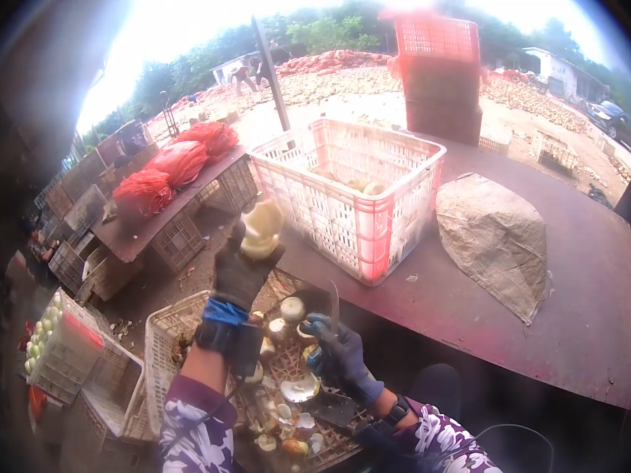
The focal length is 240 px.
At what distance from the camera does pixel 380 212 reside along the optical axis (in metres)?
0.43

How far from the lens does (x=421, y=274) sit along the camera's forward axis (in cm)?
55.8

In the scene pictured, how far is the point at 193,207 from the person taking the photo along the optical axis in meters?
1.55

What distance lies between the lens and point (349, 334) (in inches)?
13.04

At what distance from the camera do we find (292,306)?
607 mm

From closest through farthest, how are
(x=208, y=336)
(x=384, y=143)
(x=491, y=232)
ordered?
(x=208, y=336)
(x=491, y=232)
(x=384, y=143)

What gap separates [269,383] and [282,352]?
91mm

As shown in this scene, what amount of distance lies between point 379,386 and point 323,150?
2.391ft

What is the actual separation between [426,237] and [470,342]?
0.29 meters

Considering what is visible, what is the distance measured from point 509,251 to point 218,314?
0.63 meters

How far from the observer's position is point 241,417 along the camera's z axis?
554 mm

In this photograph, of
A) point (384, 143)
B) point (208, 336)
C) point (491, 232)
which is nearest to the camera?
point (208, 336)

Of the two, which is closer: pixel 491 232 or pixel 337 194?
pixel 337 194

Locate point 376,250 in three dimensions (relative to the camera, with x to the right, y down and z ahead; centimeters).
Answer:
(12.6, 2.7, 49.4)

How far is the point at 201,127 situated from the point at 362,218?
4.187ft

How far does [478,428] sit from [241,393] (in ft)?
2.09

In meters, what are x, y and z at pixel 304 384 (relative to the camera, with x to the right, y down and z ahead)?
(-0.024, 0.346, 0.494)

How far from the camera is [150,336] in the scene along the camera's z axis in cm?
69.1

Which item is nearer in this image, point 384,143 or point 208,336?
point 208,336

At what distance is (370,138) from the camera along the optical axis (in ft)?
2.14

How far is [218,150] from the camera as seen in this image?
1268 millimetres

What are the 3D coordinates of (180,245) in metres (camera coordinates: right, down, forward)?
(-0.711, 0.035, 1.137)
